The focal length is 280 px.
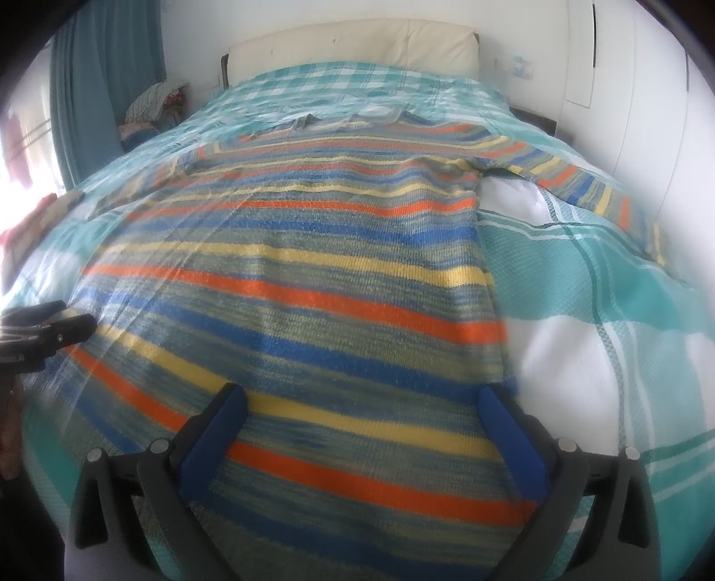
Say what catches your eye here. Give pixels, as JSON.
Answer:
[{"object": "cream headboard", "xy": [353, 49]}, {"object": "teal curtain", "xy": [103, 81]}]

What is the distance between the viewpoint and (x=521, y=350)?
9.9 centimetres

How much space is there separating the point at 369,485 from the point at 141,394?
102mm

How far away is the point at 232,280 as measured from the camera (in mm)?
128

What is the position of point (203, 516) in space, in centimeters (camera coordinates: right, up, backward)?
(-5.4, -7.1, -6.1)

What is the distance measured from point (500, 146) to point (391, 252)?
26.6 centimetres

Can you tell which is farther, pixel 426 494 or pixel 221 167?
pixel 221 167

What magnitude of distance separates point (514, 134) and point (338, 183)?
1.138ft

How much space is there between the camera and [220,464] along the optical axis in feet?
0.246

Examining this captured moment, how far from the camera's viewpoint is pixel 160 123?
1.355 m

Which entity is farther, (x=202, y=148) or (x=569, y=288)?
(x=202, y=148)

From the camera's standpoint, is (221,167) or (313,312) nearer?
(313,312)

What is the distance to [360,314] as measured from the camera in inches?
4.41

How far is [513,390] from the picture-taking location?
89 millimetres

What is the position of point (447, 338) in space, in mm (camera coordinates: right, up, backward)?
(34, -12, -105)

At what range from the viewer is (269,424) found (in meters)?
0.086

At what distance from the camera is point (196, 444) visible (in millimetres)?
61

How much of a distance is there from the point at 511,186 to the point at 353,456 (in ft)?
0.806
